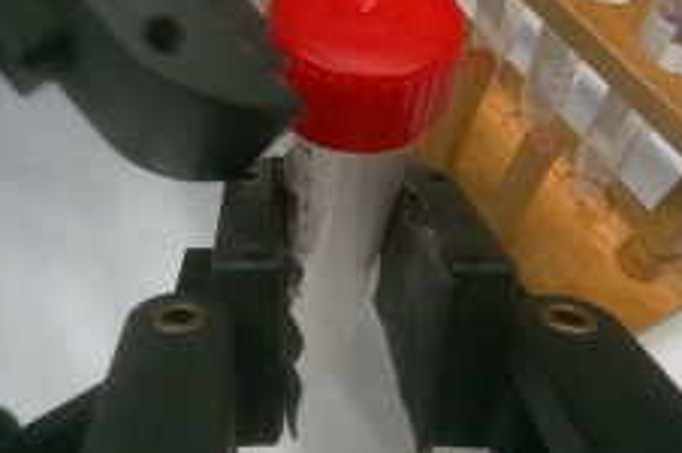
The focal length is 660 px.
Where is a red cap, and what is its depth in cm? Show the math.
Position in the image: (363, 10)
Endpoints: (288, 54), (457, 54)
Apparent span = 457 - 288 = 169 px
True span: about 1.4 cm
Depth = focal length * true span / apparent span = 660 * 1.4 / 169 = 5.5 cm
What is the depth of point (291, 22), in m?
0.054
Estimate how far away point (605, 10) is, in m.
0.171
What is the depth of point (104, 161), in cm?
25.1
